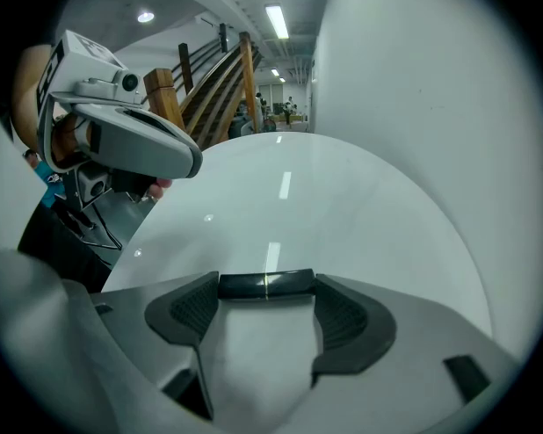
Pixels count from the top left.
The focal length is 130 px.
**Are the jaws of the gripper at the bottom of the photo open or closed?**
The jaws are open, with a gap between them that is spanned by a dark object.

**I need to know which is nearer the camera, the surface at (224, 101) or the surface at (335, 194).**
The surface at (335, 194).

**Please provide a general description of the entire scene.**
The photo shows an indoor space with a glossy white surface beside a pale wall, and a gripper in the foreground with a shiny black cylindrical object bearing a thin gold band between its jaws. On the left, a hand holds a white and grey device, with a wooden staircase railing behind it. Ceiling lights illuminate the room and reflect on the white surface.

**How far back from the lens is the black makeup tube near (265, 284) (centimetres)?**
9.3 cm.

